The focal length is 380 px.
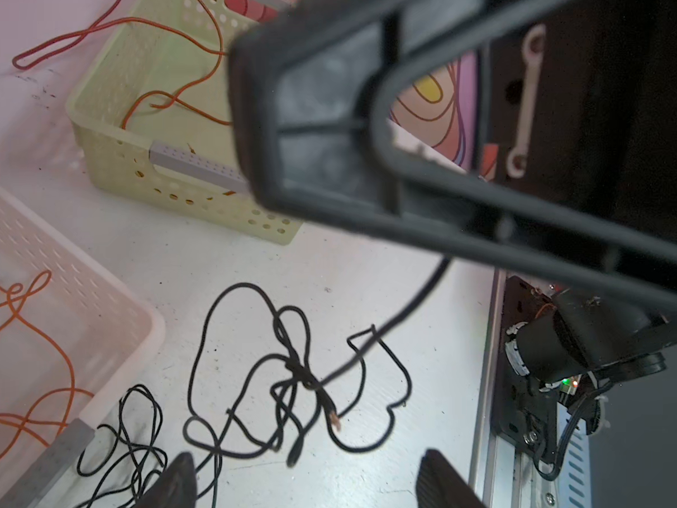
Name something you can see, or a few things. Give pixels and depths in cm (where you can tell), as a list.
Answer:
- white basket [1,210]: 22.2 cm
- black cables [291,374]

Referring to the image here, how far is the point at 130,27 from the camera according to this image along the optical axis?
1.111 ft

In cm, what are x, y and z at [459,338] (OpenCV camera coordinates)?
(13.0, 8.7, 42.0)

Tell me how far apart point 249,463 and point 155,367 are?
9.9 centimetres

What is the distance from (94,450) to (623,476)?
50.5 centimetres

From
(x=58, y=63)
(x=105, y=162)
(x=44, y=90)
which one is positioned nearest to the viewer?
(x=105, y=162)

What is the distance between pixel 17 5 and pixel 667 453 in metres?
0.882

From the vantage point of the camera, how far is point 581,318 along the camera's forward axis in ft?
1.127

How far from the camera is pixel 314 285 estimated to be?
1.232 feet

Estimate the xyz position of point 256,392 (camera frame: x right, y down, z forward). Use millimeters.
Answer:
(-68, 106, 300)

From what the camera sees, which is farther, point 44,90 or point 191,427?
point 44,90

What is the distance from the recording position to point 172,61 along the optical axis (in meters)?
0.447

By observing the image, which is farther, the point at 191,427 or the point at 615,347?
the point at 615,347

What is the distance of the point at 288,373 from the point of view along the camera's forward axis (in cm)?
31.9

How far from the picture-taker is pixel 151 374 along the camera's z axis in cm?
27.3

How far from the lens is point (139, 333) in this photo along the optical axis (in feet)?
0.777

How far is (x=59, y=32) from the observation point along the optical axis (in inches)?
15.81

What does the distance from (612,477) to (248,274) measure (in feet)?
1.390
